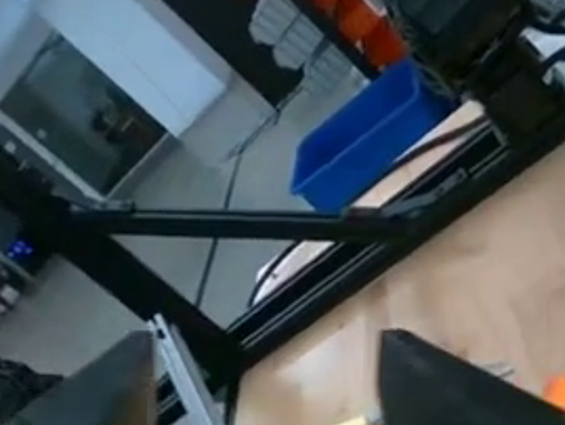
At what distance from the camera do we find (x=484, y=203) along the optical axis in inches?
22.51

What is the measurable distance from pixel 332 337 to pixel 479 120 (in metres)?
0.241

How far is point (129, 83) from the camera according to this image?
16.121 feet

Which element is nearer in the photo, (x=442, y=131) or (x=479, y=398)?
(x=479, y=398)

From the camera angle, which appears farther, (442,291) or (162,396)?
(162,396)

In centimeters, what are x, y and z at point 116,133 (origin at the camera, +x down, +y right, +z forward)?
(-58.5, -124.7, 495.4)

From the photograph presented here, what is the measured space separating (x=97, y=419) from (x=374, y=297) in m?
0.534

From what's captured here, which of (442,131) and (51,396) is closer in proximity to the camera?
(51,396)

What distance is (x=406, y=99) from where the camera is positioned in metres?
2.355

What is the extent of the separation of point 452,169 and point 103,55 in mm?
4609

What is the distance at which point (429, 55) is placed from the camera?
525 mm

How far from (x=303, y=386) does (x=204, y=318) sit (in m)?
0.131

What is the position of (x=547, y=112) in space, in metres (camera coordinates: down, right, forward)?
(-0.075, 0.197, 0.544)

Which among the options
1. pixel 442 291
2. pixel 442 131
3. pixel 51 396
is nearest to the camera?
pixel 51 396

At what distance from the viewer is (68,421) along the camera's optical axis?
0.228 ft

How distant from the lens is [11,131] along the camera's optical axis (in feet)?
15.687

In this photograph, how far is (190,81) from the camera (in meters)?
4.957

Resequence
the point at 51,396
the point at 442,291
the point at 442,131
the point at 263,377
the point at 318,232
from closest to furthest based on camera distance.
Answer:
the point at 51,396 < the point at 442,291 < the point at 318,232 < the point at 263,377 < the point at 442,131

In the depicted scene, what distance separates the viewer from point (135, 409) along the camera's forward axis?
8.3 centimetres

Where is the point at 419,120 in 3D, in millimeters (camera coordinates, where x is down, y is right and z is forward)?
(-280, 411, 2178)

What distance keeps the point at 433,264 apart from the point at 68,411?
1.675 ft

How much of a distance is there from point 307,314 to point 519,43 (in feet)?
0.950

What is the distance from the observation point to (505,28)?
20.54 inches
